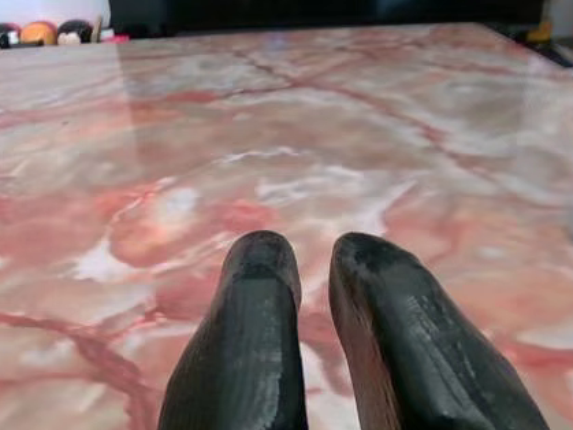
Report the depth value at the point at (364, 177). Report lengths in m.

0.396 m.

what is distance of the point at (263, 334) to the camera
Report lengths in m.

Depth: 0.066 m.

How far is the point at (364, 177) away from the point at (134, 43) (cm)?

It comes to 62.1 cm.

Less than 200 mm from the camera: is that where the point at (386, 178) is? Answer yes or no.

no

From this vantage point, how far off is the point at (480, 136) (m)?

0.453 m or so.

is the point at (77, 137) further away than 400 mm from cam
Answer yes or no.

yes

